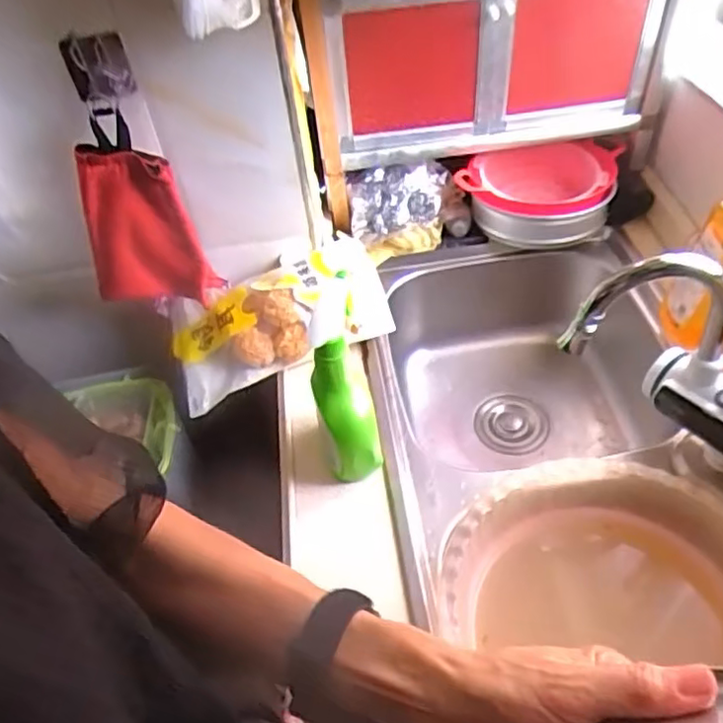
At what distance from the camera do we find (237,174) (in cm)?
84.8

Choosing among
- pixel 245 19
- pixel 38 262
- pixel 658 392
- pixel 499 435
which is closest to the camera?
pixel 245 19

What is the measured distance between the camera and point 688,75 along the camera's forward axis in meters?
0.905

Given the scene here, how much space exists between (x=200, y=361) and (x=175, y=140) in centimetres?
28.7

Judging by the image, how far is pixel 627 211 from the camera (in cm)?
98.9

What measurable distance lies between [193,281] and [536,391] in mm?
566

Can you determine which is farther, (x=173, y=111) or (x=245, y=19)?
(x=173, y=111)

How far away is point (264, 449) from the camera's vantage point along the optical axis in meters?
1.049

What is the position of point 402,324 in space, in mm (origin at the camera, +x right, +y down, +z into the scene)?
(67, -61, 1063)

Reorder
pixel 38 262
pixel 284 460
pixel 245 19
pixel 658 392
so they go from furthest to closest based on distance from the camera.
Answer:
pixel 38 262 → pixel 284 460 → pixel 658 392 → pixel 245 19

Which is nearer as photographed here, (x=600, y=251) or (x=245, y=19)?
(x=245, y=19)

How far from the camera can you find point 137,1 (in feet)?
2.126

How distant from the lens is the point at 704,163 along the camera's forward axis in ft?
3.395

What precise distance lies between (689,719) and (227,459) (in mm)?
861

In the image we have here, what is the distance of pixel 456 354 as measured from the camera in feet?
3.603

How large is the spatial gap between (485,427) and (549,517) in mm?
282

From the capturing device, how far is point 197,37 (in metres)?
0.641

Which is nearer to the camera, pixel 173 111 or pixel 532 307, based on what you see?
pixel 173 111

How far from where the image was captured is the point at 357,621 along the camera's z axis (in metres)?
0.337

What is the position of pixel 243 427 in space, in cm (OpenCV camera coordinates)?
(-19.3, 10.8, 105.7)

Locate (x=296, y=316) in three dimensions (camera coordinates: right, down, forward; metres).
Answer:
(-0.084, -0.059, 0.842)

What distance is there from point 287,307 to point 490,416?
385 millimetres

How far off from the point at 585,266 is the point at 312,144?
474 millimetres
